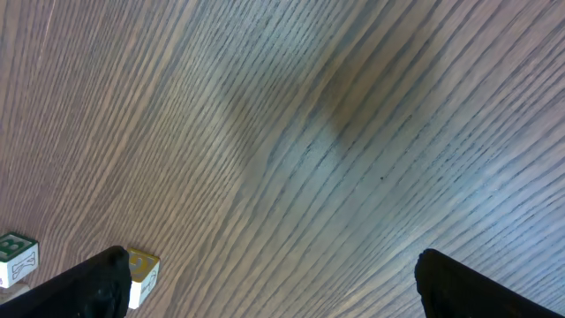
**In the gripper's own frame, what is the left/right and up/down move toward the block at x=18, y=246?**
23.8 cm to the left, 10.9 cm down

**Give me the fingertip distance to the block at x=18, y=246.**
29.1 cm

